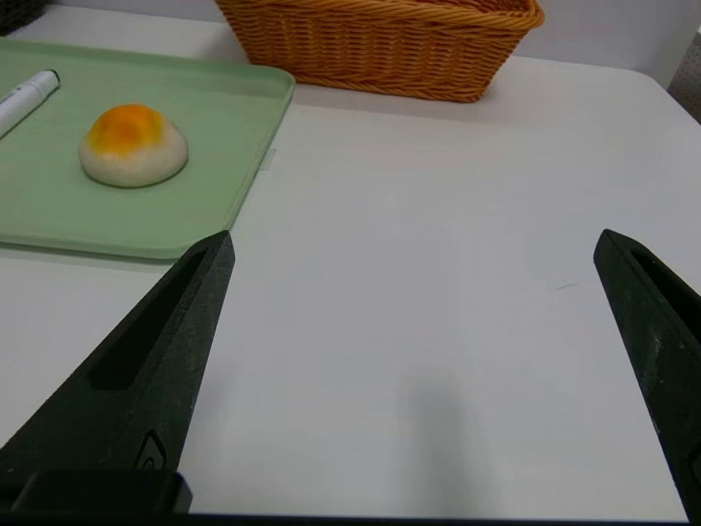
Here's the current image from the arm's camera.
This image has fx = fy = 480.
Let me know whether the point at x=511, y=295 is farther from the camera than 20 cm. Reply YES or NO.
YES.
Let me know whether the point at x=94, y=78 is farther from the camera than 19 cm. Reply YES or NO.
YES.
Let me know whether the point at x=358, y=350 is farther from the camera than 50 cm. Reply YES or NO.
NO.
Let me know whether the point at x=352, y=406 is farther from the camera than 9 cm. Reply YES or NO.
YES.
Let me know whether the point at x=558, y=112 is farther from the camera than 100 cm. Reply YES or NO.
NO.
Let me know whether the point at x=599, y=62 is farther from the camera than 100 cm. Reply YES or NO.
NO.
